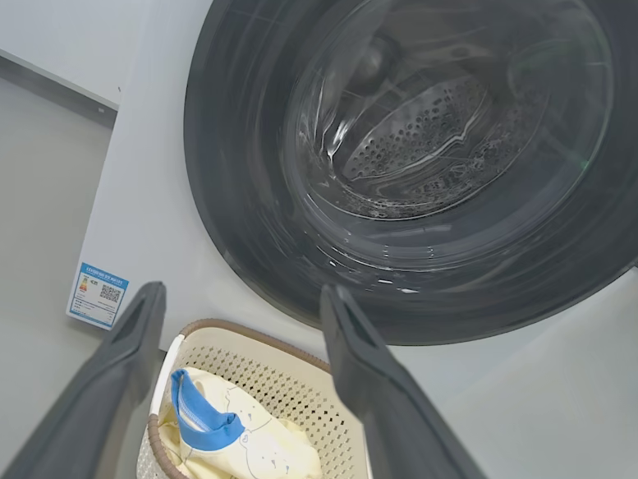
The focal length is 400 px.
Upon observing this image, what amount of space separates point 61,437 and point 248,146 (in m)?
0.33

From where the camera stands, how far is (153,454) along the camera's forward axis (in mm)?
363

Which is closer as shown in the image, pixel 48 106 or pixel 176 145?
pixel 176 145

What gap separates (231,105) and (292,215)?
0.14 metres

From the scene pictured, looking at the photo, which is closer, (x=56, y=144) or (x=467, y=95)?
(x=467, y=95)

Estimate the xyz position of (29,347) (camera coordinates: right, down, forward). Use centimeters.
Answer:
(-38.1, 14.5, 47.3)

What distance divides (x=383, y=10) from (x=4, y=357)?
57.7 centimetres

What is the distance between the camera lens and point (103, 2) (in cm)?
78.1

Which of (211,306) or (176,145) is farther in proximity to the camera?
(211,306)

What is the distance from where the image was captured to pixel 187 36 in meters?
0.33

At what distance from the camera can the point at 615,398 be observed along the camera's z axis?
4.493 ft

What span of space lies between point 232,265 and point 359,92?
223 mm

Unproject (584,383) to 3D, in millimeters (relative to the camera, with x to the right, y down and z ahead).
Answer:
(774, 426, 1329)

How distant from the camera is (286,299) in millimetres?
464

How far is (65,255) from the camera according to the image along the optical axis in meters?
0.61

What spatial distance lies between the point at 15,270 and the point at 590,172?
729 mm

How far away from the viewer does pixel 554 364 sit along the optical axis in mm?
1319

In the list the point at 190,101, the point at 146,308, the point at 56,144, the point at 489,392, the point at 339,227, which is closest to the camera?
the point at 146,308

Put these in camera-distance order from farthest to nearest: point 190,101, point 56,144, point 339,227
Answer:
point 56,144 → point 339,227 → point 190,101

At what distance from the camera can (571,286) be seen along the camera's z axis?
46.4 centimetres

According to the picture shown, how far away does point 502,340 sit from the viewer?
56.8cm

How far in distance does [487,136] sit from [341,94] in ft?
0.53

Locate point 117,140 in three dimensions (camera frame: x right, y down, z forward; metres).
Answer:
(-0.200, -0.099, 0.374)
